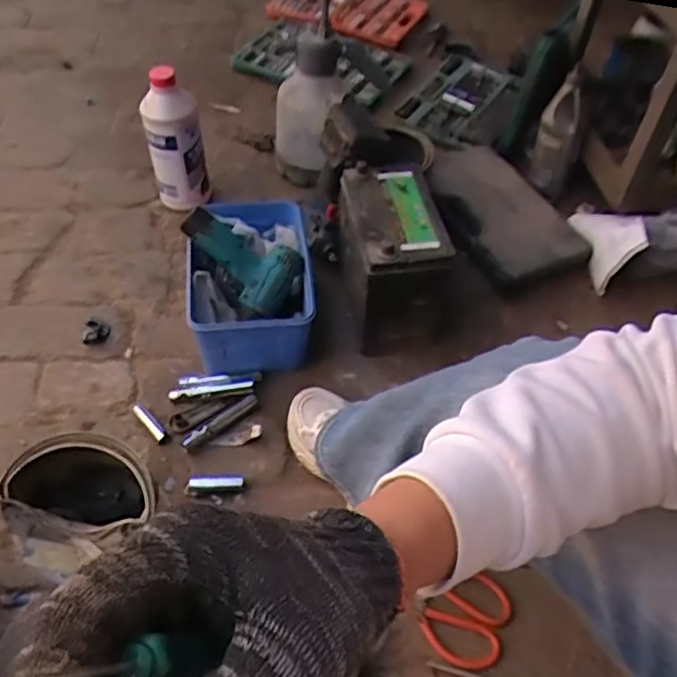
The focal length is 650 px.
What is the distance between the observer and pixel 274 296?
0.929 metres

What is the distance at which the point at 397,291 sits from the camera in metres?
0.890

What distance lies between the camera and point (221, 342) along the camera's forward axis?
888 millimetres

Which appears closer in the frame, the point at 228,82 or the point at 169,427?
the point at 169,427

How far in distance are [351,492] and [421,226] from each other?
368 mm

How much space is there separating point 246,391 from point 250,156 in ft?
1.514

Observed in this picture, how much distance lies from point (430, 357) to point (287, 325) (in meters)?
0.262

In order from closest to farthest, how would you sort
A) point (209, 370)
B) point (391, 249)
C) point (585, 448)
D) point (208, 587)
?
point (208, 587) → point (585, 448) → point (391, 249) → point (209, 370)

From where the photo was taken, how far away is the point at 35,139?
1.166 meters

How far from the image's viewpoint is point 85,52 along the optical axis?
1294 millimetres

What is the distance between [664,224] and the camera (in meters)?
1.126

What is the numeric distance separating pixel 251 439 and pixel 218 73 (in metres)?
0.713

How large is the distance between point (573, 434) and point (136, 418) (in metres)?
0.712

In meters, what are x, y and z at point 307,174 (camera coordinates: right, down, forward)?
(-0.051, -0.272, 1.071)

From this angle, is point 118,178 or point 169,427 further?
point 118,178

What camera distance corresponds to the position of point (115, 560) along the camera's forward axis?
0.599 feet

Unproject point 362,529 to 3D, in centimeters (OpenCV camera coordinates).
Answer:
(0.9, 7.2, 24.4)

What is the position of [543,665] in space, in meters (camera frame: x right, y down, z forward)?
(0.237, 0.378, 0.746)

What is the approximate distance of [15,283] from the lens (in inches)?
38.69

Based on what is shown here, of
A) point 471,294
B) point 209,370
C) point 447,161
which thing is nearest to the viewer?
point 209,370

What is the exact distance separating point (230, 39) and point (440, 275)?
0.655 meters

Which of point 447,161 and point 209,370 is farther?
point 447,161

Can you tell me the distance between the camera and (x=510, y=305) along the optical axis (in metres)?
1.091
